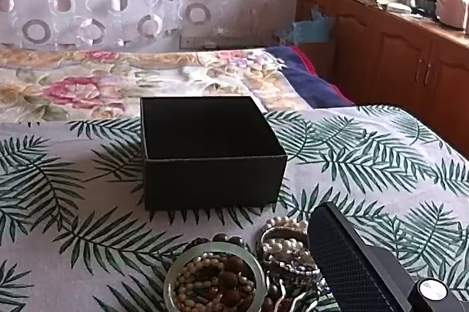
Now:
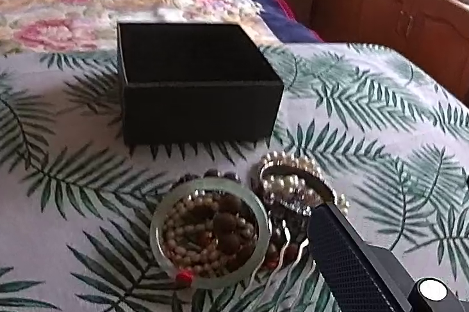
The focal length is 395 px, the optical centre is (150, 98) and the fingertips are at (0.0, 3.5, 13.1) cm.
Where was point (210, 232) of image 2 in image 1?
[215, 287]
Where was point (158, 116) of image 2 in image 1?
[175, 185]
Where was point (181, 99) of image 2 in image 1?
[194, 172]
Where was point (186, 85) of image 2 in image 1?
[198, 161]
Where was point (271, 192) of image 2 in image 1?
[270, 254]
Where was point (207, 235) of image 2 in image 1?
[214, 290]
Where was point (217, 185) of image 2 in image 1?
[223, 248]
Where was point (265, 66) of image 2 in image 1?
[271, 140]
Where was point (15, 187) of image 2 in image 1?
[49, 246]
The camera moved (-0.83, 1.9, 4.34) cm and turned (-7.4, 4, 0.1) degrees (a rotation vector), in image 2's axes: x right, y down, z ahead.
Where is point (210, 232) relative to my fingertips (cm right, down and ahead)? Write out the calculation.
In image 1: (215, 287)
Lens distortion: too large to triangulate
Depth: about 22.8 cm
Right of the camera: about 3.6 cm
Down from the camera: about 8.1 cm
From the fingertips = (right, down, depth) - fingertips = (3.6, 8.1, 22.8) - (0.0, 3.5, 13.1) = (3.6, 4.6, 9.7) cm
Would closing now pinch that exact spot? no
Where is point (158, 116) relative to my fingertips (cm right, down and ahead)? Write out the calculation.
In image 1: (175, 185)
Lens distortion: too large to triangulate
Depth: about 30.0 cm
Right of the camera = (x - centre x) * depth / focal length = (158 - 150) * 30.0 / 395 = 0.6 cm
Down from the camera = (y - centre y) * depth / focal length = (116 - 98) * 30.0 / 395 = 1.4 cm
From the fingertips = (right, down, depth) - fingertips = (0.6, 1.4, 30.0) - (0.0, 3.5, 13.1) = (0.6, -2.1, 16.9) cm
Would closing now pinch that exact spot? no
